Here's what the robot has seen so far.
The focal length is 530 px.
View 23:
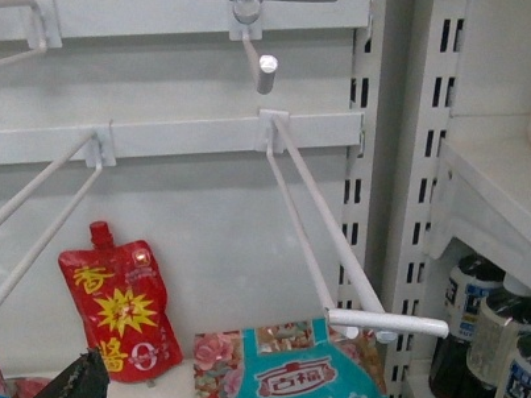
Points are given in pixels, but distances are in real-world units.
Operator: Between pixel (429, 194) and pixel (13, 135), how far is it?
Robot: 389 mm
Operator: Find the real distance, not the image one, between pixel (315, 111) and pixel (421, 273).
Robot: 226 mm
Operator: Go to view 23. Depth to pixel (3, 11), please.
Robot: 402 mm
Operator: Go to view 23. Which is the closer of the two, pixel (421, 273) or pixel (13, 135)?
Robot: pixel (13, 135)
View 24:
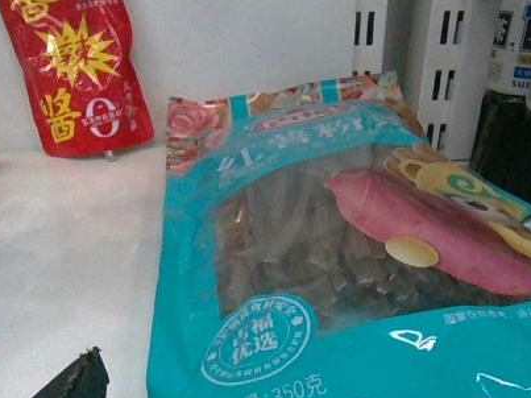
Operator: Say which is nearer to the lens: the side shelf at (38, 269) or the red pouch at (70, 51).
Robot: the side shelf
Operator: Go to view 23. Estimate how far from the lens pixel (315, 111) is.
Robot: 489 mm
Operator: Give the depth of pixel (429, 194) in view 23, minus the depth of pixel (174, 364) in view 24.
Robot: 350 mm
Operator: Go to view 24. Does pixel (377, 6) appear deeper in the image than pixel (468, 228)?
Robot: yes
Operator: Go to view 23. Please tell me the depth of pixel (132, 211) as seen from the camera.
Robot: 507 mm
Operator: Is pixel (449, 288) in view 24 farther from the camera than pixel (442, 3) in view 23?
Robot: no
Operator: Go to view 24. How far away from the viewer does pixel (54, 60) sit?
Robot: 426 mm
